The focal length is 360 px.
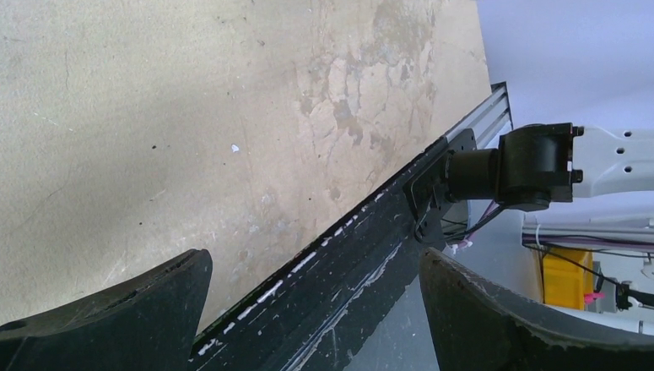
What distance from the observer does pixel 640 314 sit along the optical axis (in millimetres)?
1048

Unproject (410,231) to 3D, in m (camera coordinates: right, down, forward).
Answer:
(0.094, 0.053, 0.408)

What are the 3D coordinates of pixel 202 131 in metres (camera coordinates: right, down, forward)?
(-0.081, -0.035, 0.237)

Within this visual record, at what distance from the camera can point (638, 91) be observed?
1.787ft

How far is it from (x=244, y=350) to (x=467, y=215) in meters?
0.368

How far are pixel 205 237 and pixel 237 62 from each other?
0.404ft

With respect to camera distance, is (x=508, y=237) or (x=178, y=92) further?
(x=508, y=237)

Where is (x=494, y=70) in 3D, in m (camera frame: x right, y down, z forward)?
(0.302, -0.206, 0.653)

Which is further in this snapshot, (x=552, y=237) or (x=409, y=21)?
(x=552, y=237)

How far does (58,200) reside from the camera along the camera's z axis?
180 mm

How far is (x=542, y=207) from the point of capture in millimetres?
381

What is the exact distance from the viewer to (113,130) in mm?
199

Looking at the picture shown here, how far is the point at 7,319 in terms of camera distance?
16.5 centimetres

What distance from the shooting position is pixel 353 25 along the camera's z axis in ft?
1.164

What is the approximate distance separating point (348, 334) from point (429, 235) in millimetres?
164

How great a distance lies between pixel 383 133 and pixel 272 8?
0.547ft

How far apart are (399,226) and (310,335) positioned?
0.157m

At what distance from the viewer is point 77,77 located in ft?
0.618

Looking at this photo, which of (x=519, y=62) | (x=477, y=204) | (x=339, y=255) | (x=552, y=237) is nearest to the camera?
(x=339, y=255)

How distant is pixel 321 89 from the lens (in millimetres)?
320

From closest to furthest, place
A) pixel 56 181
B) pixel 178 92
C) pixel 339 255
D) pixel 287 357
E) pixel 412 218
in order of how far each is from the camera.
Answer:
pixel 56 181 < pixel 178 92 < pixel 287 357 < pixel 339 255 < pixel 412 218

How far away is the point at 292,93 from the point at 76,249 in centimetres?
18.4

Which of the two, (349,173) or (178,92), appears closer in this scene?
(178,92)
